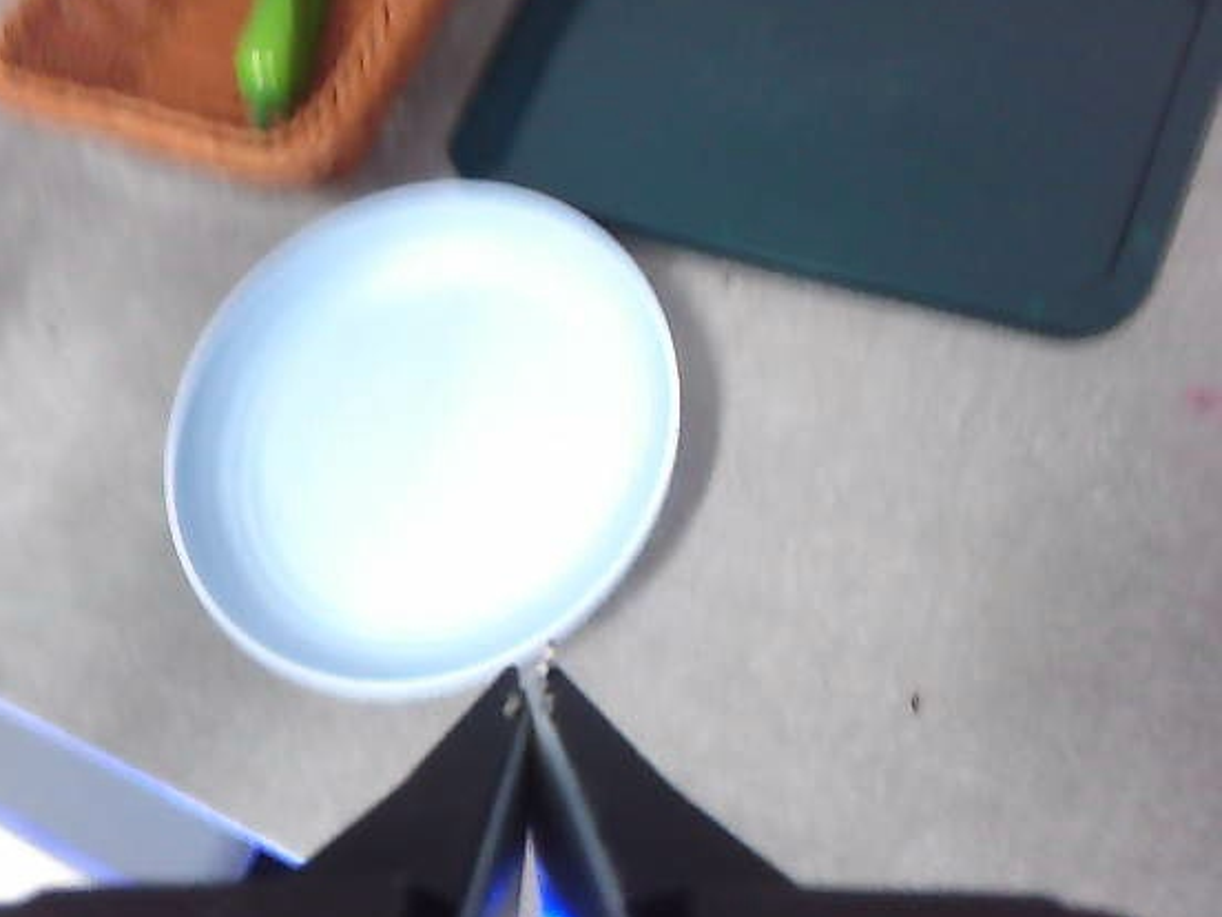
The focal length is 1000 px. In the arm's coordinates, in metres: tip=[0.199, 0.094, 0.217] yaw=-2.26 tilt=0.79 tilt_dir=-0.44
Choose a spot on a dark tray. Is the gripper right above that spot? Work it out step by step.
Dark tray: pixel (868, 127)
Spot straight below the gripper: (676, 818)
Gap right in the picture: about 0.083 m
Gap up in the picture: about 0.245 m
Picture right, in the arm's axes = (cos(yaw), sin(yaw)) = (cos(-2.26), sin(-2.26)) = (-0.636, -0.772)
Picture up, in the arm's axes = (-sin(yaw), cos(yaw)) = (0.772, -0.636)
Move = gap right * picture right + gap up * picture up = 0.083 * (-0.636, -0.772) + 0.245 * (0.772, -0.636) = (0.136, -0.220) m
Goal = tip + move = (0.199, 0.094) + (0.136, -0.220) = (0.335, -0.126) m
Distance to move = sqrt(0.136^2 + (-0.220)^2) = 0.259 m
Lined up (within 0.02 m)? 0.259 >= 0.02, so no
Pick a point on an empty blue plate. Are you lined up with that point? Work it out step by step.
Empty blue plate: pixel (428, 426)
Spot straight below the gripper: (676, 818)
Gap right in the picture: about -0.089 m
Gap up in the picture: about 0.146 m
Picture right, in the arm's axes = (cos(yaw), sin(yaw)) = (cos(-2.26), sin(-2.26)) = (-0.636, -0.772)
Picture up, in the arm's axes = (-sin(yaw), cos(yaw)) = (0.772, -0.636)
Move = gap right * picture right + gap up * picture up = -0.089 * (-0.636, -0.772) + 0.146 * (0.772, -0.636) = (0.169, -0.024) m
Goal = tip + move = (0.199, 0.094) + (0.169, -0.024) = (0.368, 0.070) m
Distance to move = sqrt(0.169^2 + (-0.024)^2) = 0.171 m
Lined up (within 0.02 m)? 0.171 >= 0.02, so no
